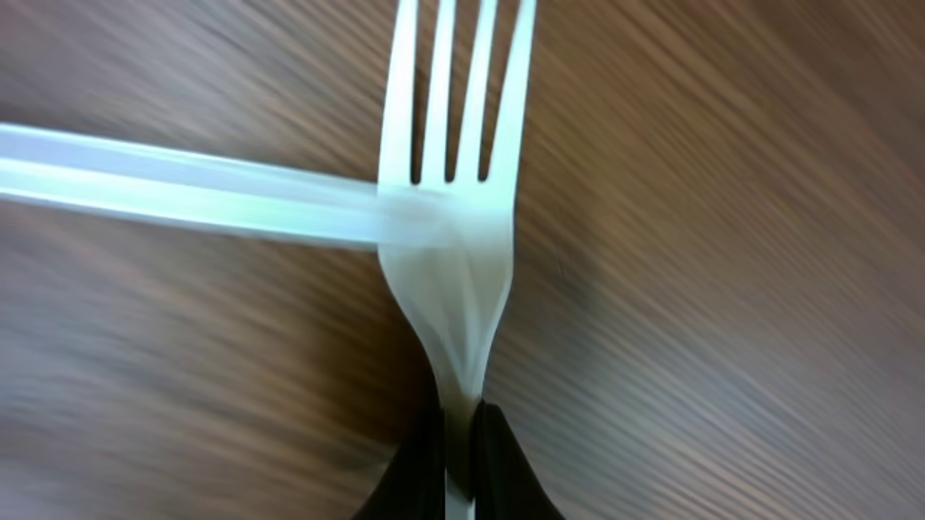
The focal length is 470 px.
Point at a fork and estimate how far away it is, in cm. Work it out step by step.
Pixel: (448, 280)
Opposite edges: (378, 249), (512, 261)
Apparent size = √((512 − 378)² + (261 − 249)²) = 135 px
Real size ≈ 2.7 cm
Depth = focal length × real size / apparent size = 470 × 2.7 / 135 = 9.4 cm
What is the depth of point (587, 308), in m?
0.10
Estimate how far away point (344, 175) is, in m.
0.09
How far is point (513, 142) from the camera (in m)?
0.09
